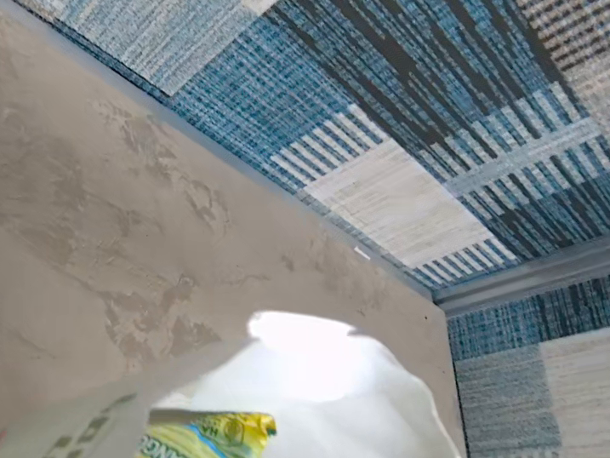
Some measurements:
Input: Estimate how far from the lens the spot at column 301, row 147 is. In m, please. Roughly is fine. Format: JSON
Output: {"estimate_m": 0.65}
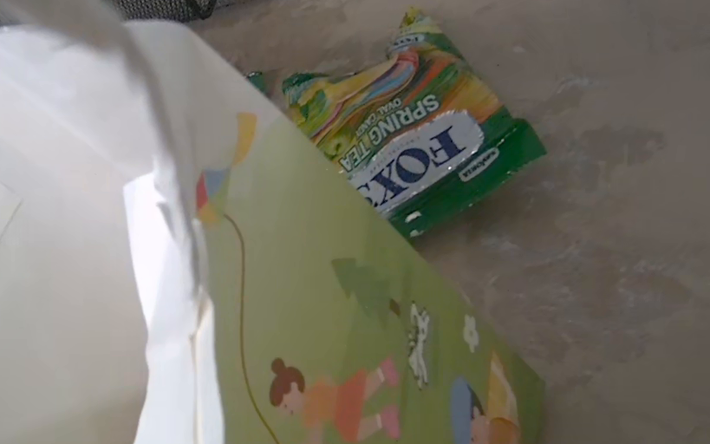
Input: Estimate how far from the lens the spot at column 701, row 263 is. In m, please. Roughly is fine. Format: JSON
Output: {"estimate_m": 0.32}
